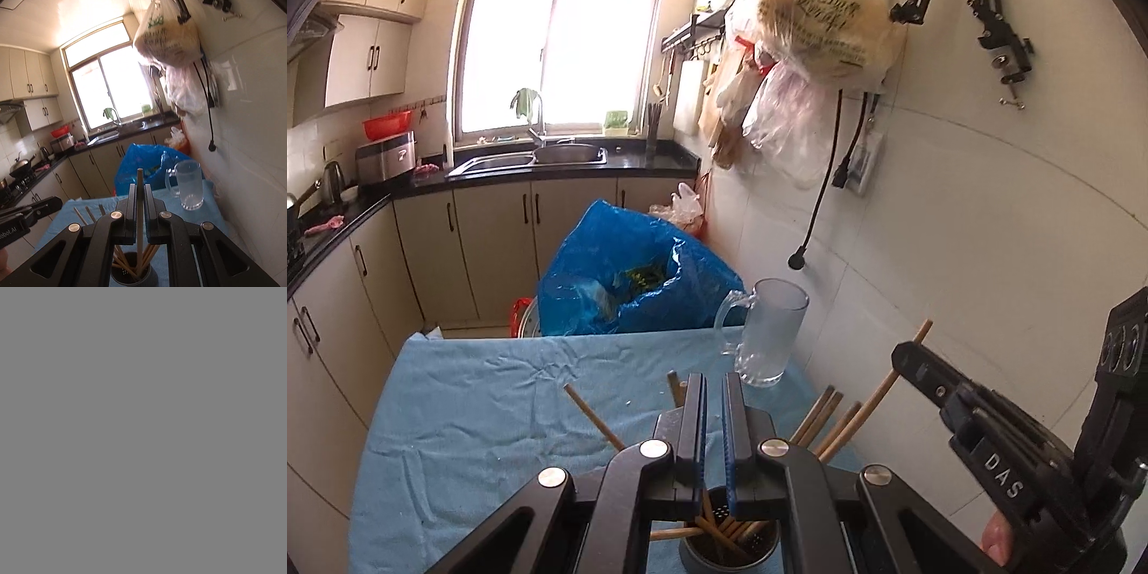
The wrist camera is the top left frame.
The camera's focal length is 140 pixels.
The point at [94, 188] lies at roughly 1.72 m from the camera.
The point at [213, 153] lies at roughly 0.61 m from the camera.
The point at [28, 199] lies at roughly 0.78 m from the camera.
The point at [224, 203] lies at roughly 0.54 m from the camera.
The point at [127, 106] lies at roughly 1.99 m from the camera.
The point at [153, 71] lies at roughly 1.36 m from the camera.
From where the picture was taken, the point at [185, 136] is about 1.23 m away.
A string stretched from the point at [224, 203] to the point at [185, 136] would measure 0.78 m.
